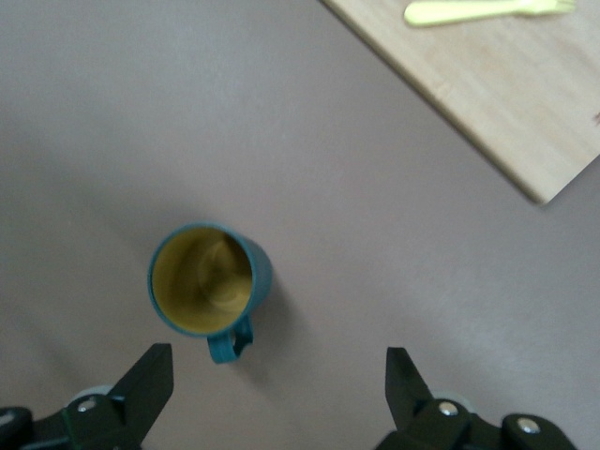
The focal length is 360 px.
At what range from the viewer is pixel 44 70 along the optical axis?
0.39 meters

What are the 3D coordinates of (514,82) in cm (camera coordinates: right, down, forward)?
(20.1, -14.0, 34.2)

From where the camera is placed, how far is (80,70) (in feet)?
1.28

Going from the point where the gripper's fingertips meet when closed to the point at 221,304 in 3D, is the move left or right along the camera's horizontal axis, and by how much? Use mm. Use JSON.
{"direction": "left", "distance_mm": 69}

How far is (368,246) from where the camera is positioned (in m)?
0.35

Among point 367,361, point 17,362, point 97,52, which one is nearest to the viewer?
point 367,361

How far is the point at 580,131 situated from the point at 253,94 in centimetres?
31.6

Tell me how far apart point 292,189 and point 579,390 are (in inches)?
12.59

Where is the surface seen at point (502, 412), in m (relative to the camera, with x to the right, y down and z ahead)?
(0.182, 0.168, 0.328)

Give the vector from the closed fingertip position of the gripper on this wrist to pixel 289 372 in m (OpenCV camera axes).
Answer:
(-0.003, 0.074, 0.181)

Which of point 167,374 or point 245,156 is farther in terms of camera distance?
point 245,156

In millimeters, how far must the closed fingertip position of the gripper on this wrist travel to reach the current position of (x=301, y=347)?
189

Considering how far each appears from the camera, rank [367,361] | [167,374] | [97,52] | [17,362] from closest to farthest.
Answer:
[167,374], [367,361], [17,362], [97,52]

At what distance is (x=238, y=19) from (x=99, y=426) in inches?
15.70

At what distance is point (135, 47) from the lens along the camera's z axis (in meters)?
0.39

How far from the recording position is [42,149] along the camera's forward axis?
0.39 meters

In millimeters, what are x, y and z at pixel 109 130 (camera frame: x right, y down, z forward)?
(-205, -104, 382)

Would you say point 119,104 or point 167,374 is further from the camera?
point 119,104

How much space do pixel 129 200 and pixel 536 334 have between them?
1.363 ft

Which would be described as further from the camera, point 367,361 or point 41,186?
point 41,186

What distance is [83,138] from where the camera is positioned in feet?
1.26

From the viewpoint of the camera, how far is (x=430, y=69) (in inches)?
13.74

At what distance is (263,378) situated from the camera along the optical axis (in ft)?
1.14

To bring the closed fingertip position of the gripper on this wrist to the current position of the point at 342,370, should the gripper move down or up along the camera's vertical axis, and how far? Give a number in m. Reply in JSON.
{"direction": "down", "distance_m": 0.072}

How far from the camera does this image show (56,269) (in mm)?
371

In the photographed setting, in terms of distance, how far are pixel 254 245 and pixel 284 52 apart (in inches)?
8.08

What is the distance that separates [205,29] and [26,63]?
0.664 feet
